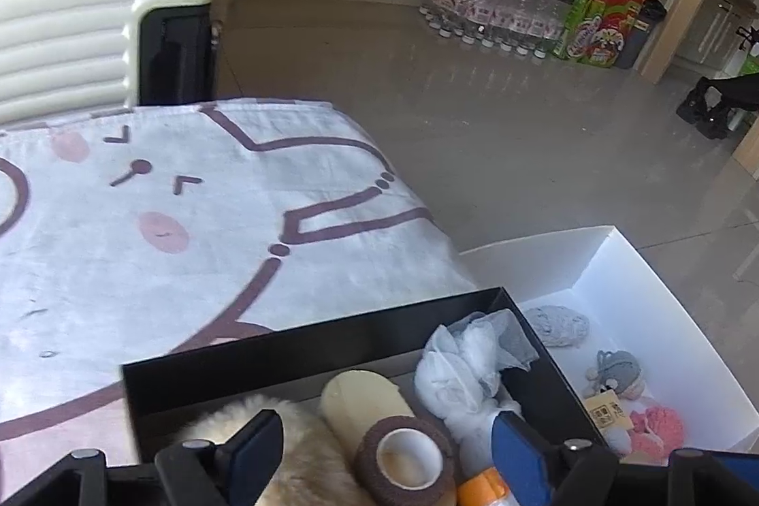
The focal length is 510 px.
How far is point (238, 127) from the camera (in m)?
0.419
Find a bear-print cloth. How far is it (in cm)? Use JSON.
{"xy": [15, 265], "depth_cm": 27.6}
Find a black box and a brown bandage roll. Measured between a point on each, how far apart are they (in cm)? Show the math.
Black box: pixel (171, 391), depth ≈ 20.9 cm
Brown bandage roll: pixel (401, 459), depth ≈ 22.3 cm
Difference in the image plane ≈ 10.7 cm
Depth difference = 22.3 - 20.9 = 1.4 cm
Distance = sqrt(difference in the image plane^2 + depth difference^2) = sqrt(10.7^2 + 1.4^2) = 10.8 cm
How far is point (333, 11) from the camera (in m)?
1.161
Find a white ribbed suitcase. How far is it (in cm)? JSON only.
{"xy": [73, 16], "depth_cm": 30.7}
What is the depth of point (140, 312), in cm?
28.4
